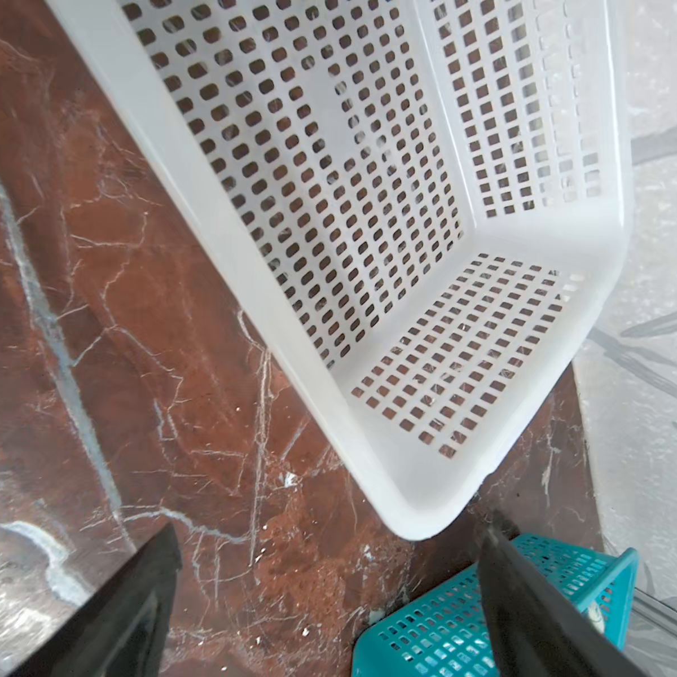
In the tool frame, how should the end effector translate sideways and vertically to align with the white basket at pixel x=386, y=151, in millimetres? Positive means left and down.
-45, -77
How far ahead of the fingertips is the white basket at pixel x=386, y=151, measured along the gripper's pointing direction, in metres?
0.227
